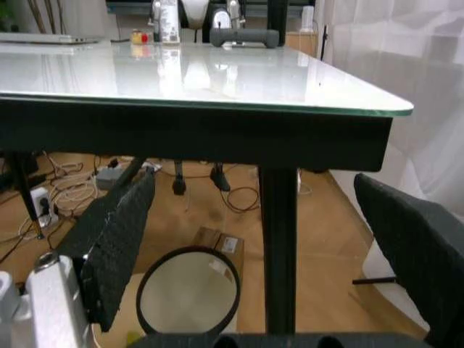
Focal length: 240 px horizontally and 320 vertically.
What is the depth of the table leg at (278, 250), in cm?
32.2
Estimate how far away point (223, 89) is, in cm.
23.4
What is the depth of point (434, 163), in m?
0.779
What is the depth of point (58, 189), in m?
1.660
